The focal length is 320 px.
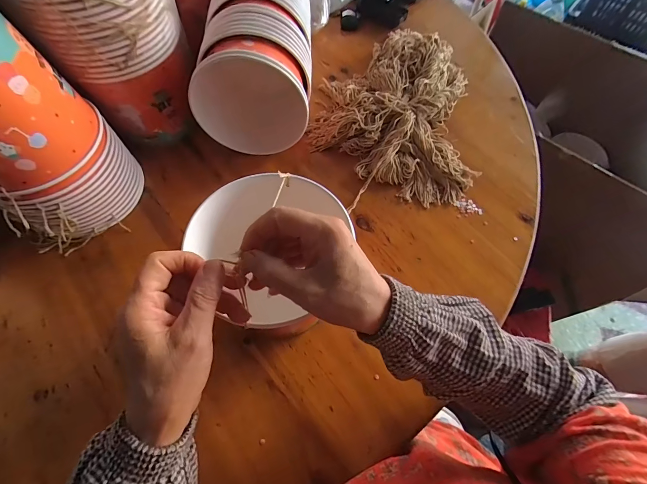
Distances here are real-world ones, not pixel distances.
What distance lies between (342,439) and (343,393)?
0.151 ft

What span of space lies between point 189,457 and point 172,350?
0.091m

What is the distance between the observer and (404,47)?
1.866ft

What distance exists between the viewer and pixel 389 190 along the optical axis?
0.493 metres

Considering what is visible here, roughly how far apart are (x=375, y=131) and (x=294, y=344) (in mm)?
347

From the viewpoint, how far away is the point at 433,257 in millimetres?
452

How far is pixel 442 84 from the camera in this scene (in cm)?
56.3

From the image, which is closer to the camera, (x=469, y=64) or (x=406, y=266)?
(x=406, y=266)

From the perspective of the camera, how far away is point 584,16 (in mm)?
1444

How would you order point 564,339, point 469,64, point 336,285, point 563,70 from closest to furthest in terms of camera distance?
point 336,285 → point 469,64 → point 563,70 → point 564,339

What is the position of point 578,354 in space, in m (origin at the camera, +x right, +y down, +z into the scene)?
(0.874, 0.387, 1.084)

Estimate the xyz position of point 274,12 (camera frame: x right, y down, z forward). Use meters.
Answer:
(-0.068, -0.319, 0.439)

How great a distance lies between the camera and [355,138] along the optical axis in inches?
20.07

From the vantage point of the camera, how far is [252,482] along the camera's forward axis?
33.5 cm

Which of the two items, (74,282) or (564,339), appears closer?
(74,282)

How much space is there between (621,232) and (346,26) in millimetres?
789

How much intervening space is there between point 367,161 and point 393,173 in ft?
0.150

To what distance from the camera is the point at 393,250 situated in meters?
0.452

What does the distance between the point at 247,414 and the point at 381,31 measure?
2.395 feet

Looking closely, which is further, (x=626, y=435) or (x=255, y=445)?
(x=255, y=445)

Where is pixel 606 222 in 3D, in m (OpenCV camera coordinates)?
(0.687, -0.047, 0.768)

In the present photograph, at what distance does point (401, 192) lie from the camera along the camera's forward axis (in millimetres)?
491

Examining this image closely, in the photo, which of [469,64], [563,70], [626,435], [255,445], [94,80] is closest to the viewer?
[626,435]
